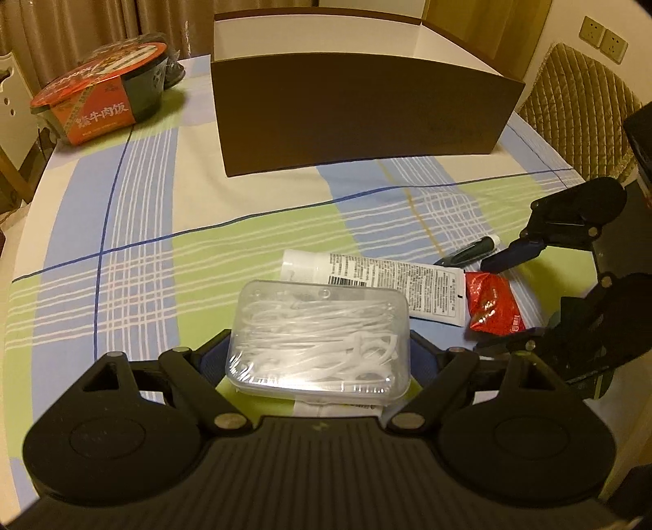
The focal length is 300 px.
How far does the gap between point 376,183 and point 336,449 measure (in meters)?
0.26

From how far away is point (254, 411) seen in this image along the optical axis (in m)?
0.16

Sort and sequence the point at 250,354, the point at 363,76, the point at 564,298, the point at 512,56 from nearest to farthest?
the point at 250,354, the point at 564,298, the point at 363,76, the point at 512,56

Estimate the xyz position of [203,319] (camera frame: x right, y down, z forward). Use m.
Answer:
(-0.079, 0.040, 0.192)

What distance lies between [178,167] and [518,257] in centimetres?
31.7

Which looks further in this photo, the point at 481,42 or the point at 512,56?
the point at 512,56

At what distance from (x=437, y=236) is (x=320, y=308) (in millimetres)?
157

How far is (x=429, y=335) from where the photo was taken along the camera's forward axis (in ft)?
0.65

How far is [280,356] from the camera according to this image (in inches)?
4.94

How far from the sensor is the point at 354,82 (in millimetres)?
219

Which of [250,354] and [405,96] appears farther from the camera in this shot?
[405,96]

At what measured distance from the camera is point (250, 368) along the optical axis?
0.399 ft

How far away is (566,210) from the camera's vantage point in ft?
0.53

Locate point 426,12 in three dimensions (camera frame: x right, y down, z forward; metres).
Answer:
(0.256, -0.596, 0.513)

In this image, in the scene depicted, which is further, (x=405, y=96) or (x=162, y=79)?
(x=162, y=79)

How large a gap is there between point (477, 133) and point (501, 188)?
0.07 metres

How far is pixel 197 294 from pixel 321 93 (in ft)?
0.60

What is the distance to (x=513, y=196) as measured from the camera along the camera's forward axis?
0.29 metres

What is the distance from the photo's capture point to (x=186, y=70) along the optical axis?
41.7 centimetres

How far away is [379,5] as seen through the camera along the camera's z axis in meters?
0.65

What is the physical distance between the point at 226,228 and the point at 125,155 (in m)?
0.18

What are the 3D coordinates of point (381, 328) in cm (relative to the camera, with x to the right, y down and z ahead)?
(2.8, 3.1, 13.5)

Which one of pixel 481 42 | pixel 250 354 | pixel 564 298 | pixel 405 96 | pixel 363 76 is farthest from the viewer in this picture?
pixel 481 42
